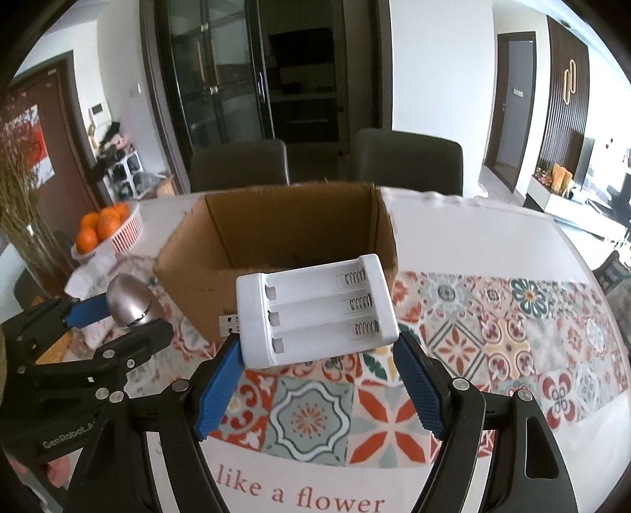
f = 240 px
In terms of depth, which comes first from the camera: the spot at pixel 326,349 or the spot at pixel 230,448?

the spot at pixel 326,349

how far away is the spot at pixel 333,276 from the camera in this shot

around 12.3 cm

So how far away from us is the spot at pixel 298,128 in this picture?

around 284.8 cm

